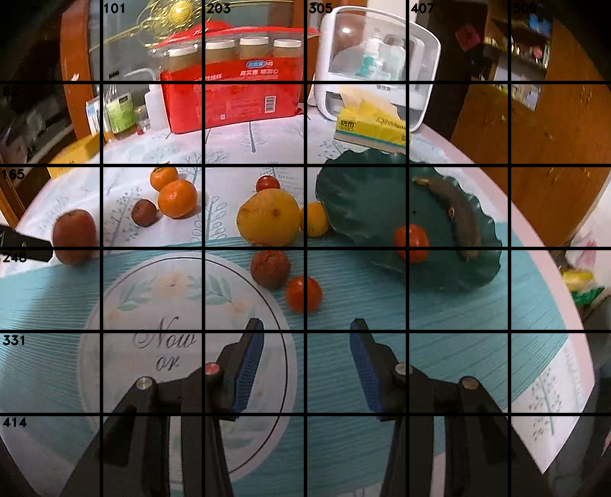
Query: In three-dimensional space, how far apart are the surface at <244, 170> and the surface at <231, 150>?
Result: Approximately 7.7 cm.
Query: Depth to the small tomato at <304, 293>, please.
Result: Approximately 16.2 cm.
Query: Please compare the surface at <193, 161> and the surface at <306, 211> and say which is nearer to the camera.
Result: The surface at <306, 211>.
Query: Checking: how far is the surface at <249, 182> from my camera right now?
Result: Approximately 27.6 cm.
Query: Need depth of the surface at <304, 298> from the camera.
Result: Approximately 16.2 cm.
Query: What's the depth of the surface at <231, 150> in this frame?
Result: Approximately 33.1 cm.
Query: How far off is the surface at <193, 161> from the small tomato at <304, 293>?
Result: Approximately 29.0 cm.
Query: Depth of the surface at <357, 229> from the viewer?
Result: Approximately 21.7 cm.
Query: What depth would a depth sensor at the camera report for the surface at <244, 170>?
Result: Approximately 29.3 cm.
